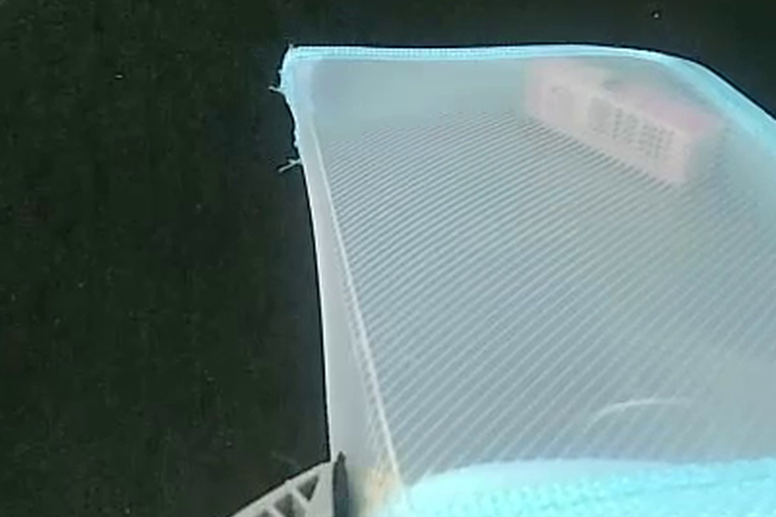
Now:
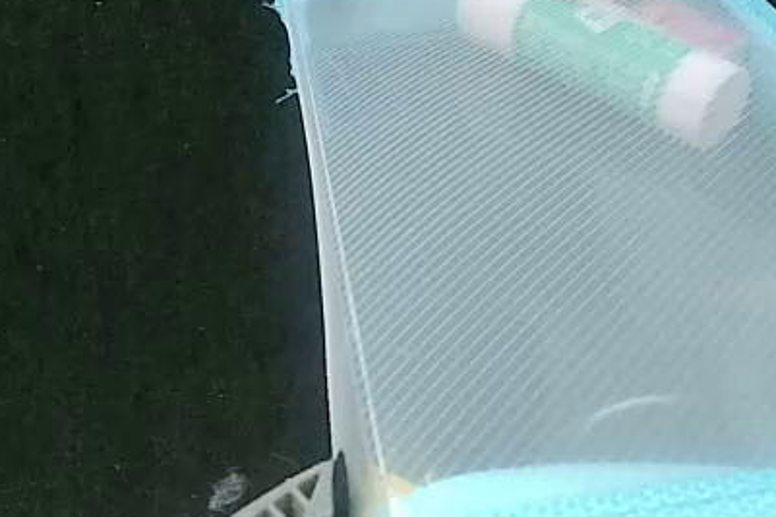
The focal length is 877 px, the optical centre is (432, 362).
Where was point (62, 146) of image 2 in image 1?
[82, 207]
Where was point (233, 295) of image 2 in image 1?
[240, 348]
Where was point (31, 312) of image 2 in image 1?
[49, 364]
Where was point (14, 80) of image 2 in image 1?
[38, 146]
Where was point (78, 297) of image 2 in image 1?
[93, 349]
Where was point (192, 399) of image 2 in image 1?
[200, 447]
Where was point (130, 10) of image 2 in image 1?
[148, 83]
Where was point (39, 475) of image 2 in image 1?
out of view
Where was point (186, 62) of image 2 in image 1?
[200, 131]
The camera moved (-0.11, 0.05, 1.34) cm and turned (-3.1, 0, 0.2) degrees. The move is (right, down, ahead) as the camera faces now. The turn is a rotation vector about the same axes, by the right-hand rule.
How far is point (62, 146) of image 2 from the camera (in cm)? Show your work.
In image 1: (82, 207)
Lens distortion: small
With the camera's turn undone = (82, 207) rotated by (3.1, 0, -0.2) degrees = (77, 159)
Disparity in x = 77 - 62 = 15 px
Pixels from centre = 77 - 432 = -355 px
Depth = (focal length · move right - pixels from centre · move ahead) / disparity = (877 · (-0.11) - (-355) · 1.34) / 15 = (-96.47 - (-475.7)) / 15 = 379.23 / 15 = 25.3 cm
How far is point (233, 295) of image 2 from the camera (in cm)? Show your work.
In image 1: (240, 348)
Lens distortion: small
With the camera's turn undone = (240, 348) rotated by (3.1, 0, -0.2) degrees = (239, 301)
Disparity in x = 239 - 233 = 6 px, too small to triangulate
Depth by eye ≈ 25.4 cm
